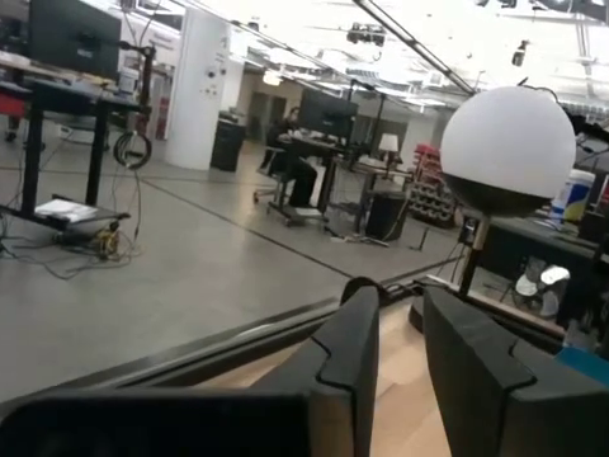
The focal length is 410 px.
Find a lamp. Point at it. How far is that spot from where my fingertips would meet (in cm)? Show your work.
Where the fingertips would meet: pixel (403, 304), depth ~ 11.0 cm
Lamp: pixel (509, 145), depth ~ 60.5 cm
Ahead = object depth - fingertip depth = 60.5 - 11.0 = 49.5 cm
Right of the fingertips ~ 20.3 cm
Down from the fingertips ~ -14.8 cm
Straight-line distance = sqrt(ahead**2 + right**2 + down**2) = sqrt(49.5**2 + 20.3**2 + (-14.8)**2) = 55.5 cm
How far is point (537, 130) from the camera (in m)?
0.604
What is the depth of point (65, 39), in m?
2.391
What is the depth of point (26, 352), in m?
1.573
